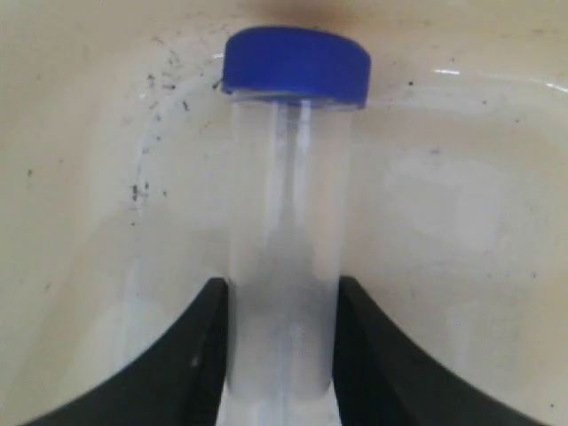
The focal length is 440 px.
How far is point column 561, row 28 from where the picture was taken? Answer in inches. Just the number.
3.7

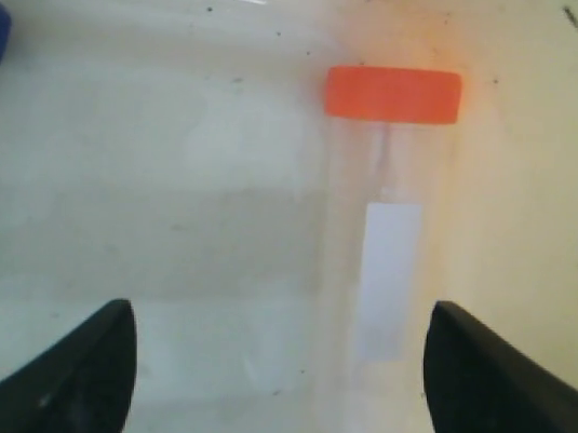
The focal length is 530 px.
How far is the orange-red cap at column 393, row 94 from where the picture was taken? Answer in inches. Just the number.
5.1

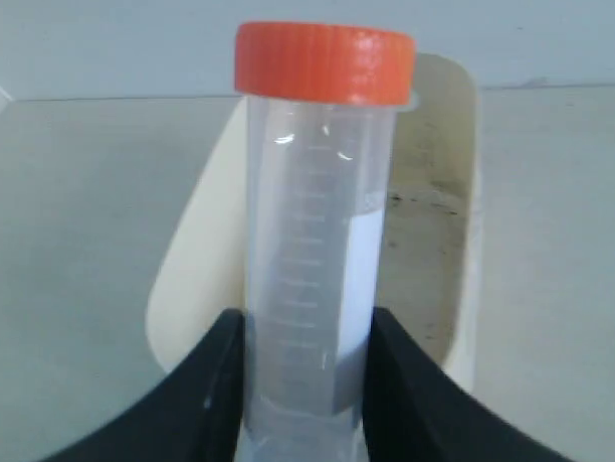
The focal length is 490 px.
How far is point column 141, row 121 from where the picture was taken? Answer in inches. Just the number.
25.9

